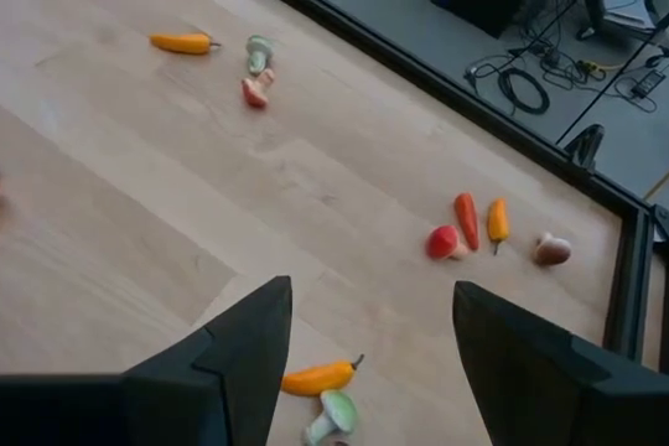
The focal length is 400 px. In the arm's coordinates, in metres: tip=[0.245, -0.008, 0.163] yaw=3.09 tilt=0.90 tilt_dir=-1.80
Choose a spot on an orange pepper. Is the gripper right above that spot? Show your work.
Orange pepper: pixel (317, 376)
Going straight down, the gripper lands at: (297, 385)
Error right in the picture: about 0.013 m
Error up in the picture: about 0.007 m
Picture right, in the arm's axes = (cos(yaw), sin(yaw)) = (cos(3.09), sin(3.09)) = (-0.999, 0.052)
Picture up, in the arm's axes = (-sin(yaw), cos(yaw)) = (-0.052, -0.999)
Move = error right * picture right + error up * picture up = 0.013 * (-0.999, 0.052) + 0.007 * (-0.052, -0.999) = (-0.013, -0.006) m
Goal = tip + move = (0.245, -0.008) + (-0.013, -0.006) = (0.232, -0.014) m
Length of the move = sqrt((-0.013)^2 + (-0.006)^2) = 0.014 m
Lined up (within 0.02 m)? 0.014 < 0.02, so yes
